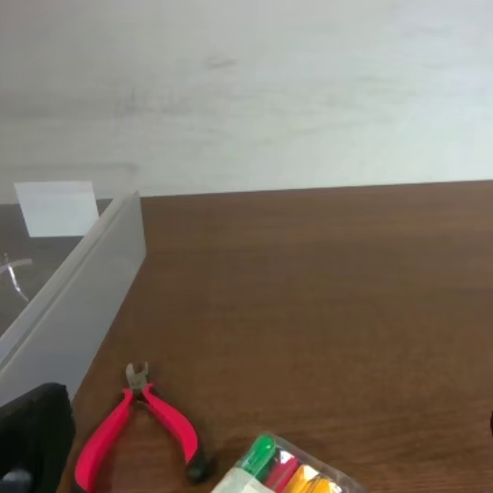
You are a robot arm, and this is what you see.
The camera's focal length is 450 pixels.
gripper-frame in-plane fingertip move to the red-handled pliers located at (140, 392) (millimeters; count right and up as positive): -102, -156
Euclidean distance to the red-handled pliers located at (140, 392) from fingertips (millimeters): 248
